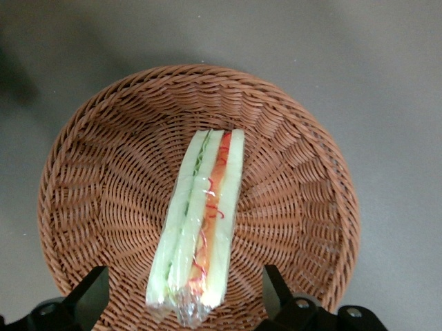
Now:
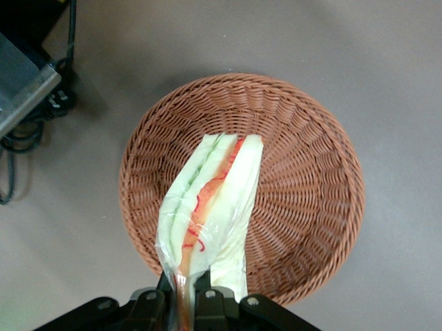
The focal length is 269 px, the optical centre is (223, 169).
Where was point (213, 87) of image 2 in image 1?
[175, 81]
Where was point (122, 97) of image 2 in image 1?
[58, 81]
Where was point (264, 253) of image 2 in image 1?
[227, 296]
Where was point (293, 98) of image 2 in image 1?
[281, 108]
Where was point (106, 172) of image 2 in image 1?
[31, 176]
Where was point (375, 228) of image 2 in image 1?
[361, 274]
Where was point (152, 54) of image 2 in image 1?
[102, 28]
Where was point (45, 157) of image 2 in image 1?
out of view
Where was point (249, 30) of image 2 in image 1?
[231, 14]
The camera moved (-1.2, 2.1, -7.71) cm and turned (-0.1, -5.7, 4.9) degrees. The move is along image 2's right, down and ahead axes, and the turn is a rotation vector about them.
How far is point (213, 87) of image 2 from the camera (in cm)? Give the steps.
In image 1: (175, 81)
Lens distortion: small
Without the rotation = (175, 81) rotated by (0.1, 5.7, -4.9) degrees = (195, 85)
Shift in x = 195 − 213 = -18 px
Pixels from centre = 195 − 223 = -28 px
Depth = (focal length × move right − pixels from centre × move ahead) / shift = (269 × (-1.2) − (-28) × (-7.71)) / (-18) = (-322.8 − 215.88) / (-18) = -538.68 / (-18) = 29.9 cm
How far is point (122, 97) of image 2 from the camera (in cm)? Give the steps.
In image 1: (58, 81)
Lens distortion: small
Without the rotation = (58, 81) rotated by (0.1, 5.7, -4.9) degrees = (86, 98)
Shift in x = 86 − 122 = -36 px
Pixels from centre = 86 − 223 = -137 px
Depth = (focal length × move right − pixels from centre × move ahead) / shift = (269 × (-1.2) − (-137) × (-7.71)) / (-36) = (-322.8 − 1056.27) / (-36) = -1379.07 / (-36) = 38.3 cm
